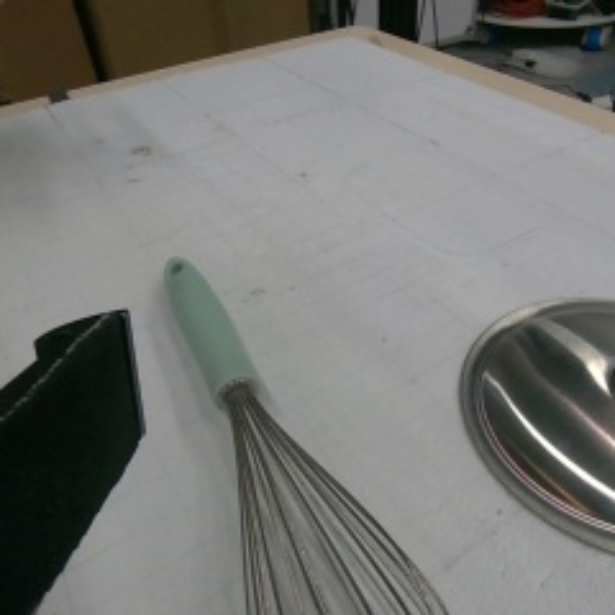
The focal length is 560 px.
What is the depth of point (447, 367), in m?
0.274
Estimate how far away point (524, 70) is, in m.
2.476
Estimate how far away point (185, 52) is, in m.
1.852
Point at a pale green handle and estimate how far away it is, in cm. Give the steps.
Location: (213, 339)
Edges: (185, 338), (229, 317)
Apparent size = √((229 − 185)² + (338 − 317)²) = 49 px
Actual size ≈ 2.3 cm
Depth = focal length × actual size / apparent size = 560 × 2.3 / 49 = 26.3 cm
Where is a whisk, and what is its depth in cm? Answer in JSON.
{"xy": [326, 562], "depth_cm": 20.4}
